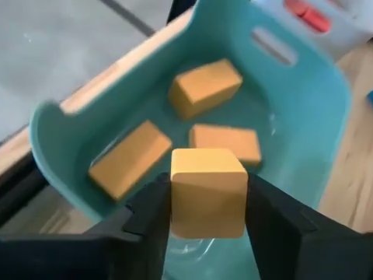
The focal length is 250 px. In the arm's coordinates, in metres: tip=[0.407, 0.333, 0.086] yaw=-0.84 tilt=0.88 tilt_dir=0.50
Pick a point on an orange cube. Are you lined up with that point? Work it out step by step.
Orange cube: at (208, 190)
Where the gripper would land if lowered vertically: (208, 186)
Error right in the picture ≈ -0.005 m
Error up in the picture ≈ -0.007 m
Picture right, in the arm's axes = (cos(yaw), sin(yaw)) = (cos(-0.84), sin(-0.84)) = (0.667, -0.745)
Picture up, in the arm's axes = (-sin(yaw), cos(yaw)) = (0.745, 0.667)
Move = error right × picture right + error up × picture up = -0.005 × (0.667, -0.745) + (-0.007) × (0.745, 0.667) = (-0.009, -0.001) m
Goal = tip + move = (0.407, 0.333) + (-0.009, -0.001) = (0.398, 0.332) m
Length of the move = √((-0.009)² + (-0.001)²) = 0.009 m
Lined up (within 0.02 m)? 0.009 < 0.02, so yes
